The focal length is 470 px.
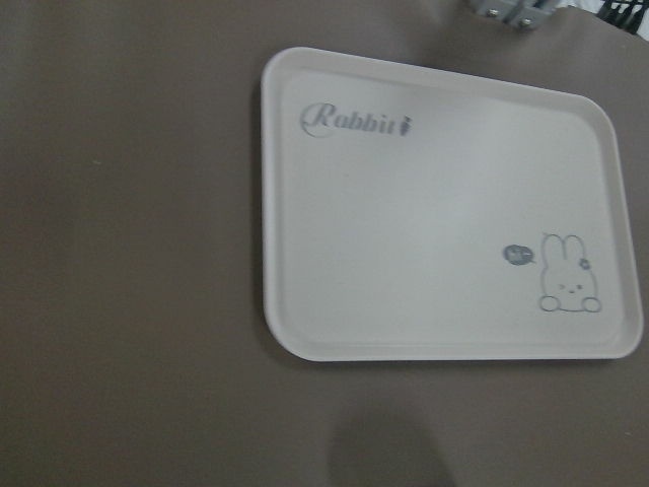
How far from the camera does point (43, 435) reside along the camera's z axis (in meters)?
0.266

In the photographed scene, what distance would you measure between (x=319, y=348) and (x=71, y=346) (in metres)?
0.151

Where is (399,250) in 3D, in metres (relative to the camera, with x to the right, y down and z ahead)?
(0.054, 0.003, 0.347)

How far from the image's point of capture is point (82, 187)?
0.296 meters

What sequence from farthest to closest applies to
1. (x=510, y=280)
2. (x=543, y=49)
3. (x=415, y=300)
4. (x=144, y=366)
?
1. (x=543, y=49)
2. (x=510, y=280)
3. (x=415, y=300)
4. (x=144, y=366)

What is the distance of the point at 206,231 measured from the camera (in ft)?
1.025

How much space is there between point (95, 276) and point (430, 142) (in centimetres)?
25.8

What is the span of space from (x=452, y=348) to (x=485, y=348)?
0.090ft

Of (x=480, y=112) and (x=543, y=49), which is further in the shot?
(x=543, y=49)

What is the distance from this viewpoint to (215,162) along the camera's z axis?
12.69 inches

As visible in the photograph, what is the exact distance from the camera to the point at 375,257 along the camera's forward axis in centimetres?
34.1

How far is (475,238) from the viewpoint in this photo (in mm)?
366

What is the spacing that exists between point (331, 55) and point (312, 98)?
38mm

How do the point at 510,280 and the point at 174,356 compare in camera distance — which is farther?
the point at 510,280

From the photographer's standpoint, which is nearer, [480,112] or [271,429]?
[271,429]

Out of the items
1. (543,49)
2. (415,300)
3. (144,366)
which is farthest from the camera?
(543,49)

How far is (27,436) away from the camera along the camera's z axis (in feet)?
0.865

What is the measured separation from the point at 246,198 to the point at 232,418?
0.471 feet

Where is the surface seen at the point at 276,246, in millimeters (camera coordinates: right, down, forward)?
(-33, 0, 321)

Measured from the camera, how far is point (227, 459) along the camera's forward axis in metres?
0.290

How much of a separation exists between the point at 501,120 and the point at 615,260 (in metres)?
0.153

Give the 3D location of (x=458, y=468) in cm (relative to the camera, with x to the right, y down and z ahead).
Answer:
(9.3, 15.5, 32.8)

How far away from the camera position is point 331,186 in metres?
0.342
